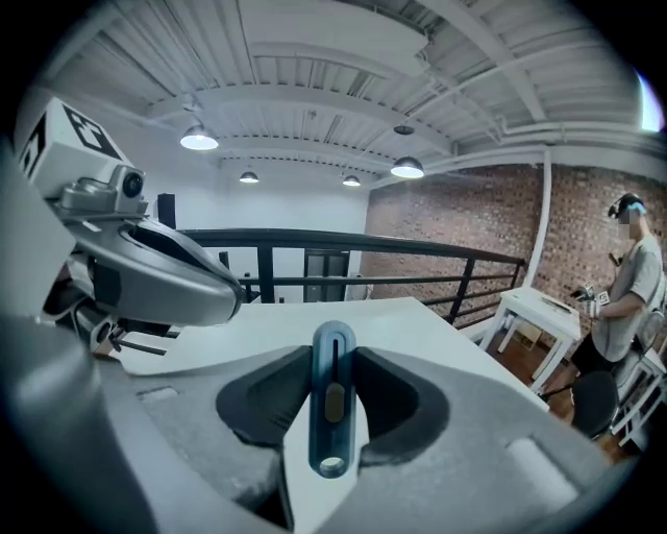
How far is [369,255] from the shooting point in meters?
5.707

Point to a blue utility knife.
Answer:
(334, 401)

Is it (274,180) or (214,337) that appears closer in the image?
(214,337)

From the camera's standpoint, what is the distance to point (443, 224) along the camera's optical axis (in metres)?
2.771

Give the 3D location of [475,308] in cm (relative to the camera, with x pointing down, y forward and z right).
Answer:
(38.4, 118.8, 133.8)

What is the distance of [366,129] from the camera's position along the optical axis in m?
2.459

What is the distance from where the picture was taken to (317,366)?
0.313ft

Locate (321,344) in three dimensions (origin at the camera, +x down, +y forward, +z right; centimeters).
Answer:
(5.1, 9.9, -0.9)

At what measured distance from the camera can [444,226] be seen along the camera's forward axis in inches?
108.25

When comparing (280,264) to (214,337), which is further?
(280,264)

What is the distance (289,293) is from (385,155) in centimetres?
480.5

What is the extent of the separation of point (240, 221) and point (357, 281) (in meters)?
5.264

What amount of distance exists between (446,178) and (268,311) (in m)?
3.806

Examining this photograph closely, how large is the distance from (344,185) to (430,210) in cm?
303.5

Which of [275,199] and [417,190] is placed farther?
[275,199]

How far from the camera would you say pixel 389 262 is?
458.0 cm

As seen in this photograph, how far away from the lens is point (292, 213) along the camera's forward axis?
4937mm

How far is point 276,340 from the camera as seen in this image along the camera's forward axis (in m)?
0.336
